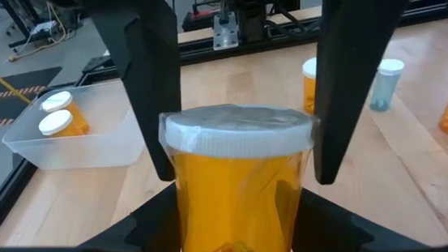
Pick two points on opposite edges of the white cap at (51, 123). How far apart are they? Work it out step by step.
Physical size ≈ 4.5 cm
Endpoints: (39, 130), (70, 114)
Size in pixels = √((70 - 39)² + (130 - 114)²) = 35 px
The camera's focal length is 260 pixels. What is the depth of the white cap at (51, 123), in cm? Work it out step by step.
Depth = focal length × physical size / size in pixels = 260 × 4.5 / 35 = 33.4 cm
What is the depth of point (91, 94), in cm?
41.7
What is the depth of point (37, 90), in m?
2.637
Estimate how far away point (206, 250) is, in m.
0.079
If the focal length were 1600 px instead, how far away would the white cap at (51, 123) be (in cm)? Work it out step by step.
Depth = focal length × physical size / size in pixels = 1600 × 4.5 / 35 = 205.7 cm
